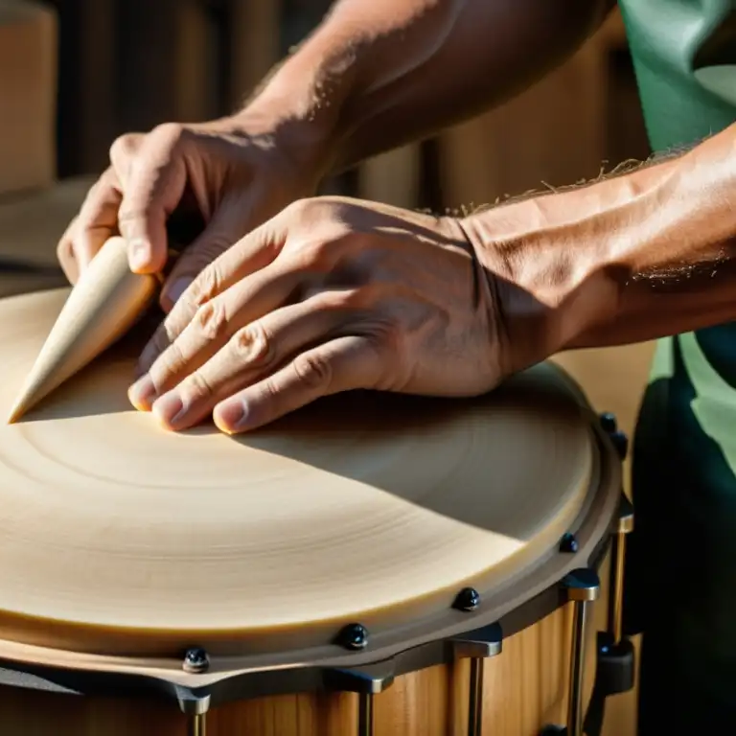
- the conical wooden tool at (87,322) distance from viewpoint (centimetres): 88.7
